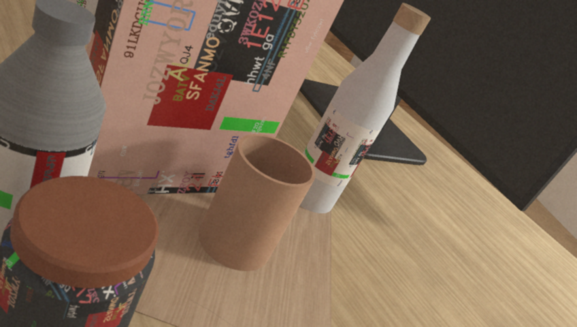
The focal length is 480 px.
The estimated distance from the mug seen at (255, 201) to the jar seen at (75, 255) is 16.6 centimetres.
The camera sees the surface at (269, 144) at a depth of 42.4 centimetres.
The monitor seen at (478, 84) lies at a distance from the surface at (164, 299) of about 48.3 centimetres.
The depth of the mug seen at (255, 201) exceeds that of the jar seen at (75, 255) by 14.7 centimetres.
Seen from the camera, the bottle seen at (48, 103) lies at a depth of 26.4 centimetres.
The monitor seen at (478, 84) has a depth from the camera of 63.3 centimetres.
